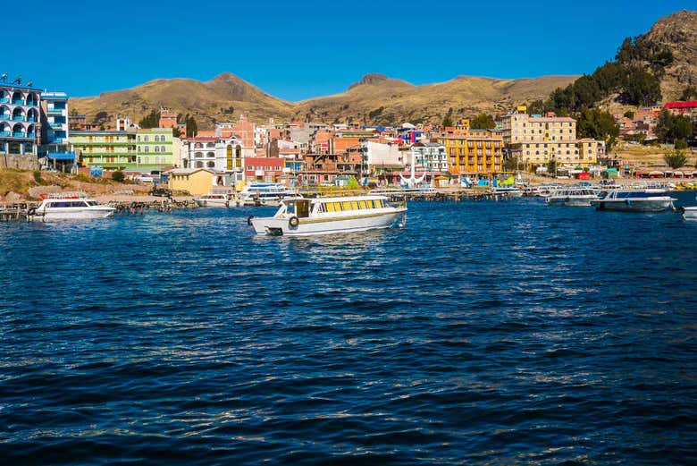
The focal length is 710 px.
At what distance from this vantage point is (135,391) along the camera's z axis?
691 inches

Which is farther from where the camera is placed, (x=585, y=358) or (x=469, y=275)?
(x=469, y=275)

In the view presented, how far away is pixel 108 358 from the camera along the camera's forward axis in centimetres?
2075

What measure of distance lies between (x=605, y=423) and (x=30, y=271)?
115 ft

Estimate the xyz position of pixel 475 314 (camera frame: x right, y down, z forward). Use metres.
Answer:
(4.82, 3.08, 26.83)

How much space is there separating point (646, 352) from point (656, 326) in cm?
385

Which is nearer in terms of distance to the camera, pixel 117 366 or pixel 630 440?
pixel 630 440

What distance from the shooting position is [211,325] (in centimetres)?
2534

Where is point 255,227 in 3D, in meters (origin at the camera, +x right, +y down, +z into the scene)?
(-8.07, -0.46, 61.28)

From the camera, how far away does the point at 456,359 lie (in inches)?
800

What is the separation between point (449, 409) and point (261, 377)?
5.16 m

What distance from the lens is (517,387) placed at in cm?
1756

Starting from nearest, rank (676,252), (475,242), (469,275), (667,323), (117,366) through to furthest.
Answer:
(117,366) → (667,323) → (469,275) → (676,252) → (475,242)

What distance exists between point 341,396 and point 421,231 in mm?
52582

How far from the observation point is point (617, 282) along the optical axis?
113ft

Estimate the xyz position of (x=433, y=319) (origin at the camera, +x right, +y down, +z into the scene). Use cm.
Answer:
(311, 316, 2589)

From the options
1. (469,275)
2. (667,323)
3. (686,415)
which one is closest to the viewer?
(686,415)

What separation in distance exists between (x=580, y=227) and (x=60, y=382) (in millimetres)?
60754

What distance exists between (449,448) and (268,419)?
4.09 m

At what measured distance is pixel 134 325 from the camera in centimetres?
2564

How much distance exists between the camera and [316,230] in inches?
2334

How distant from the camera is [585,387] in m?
17.6
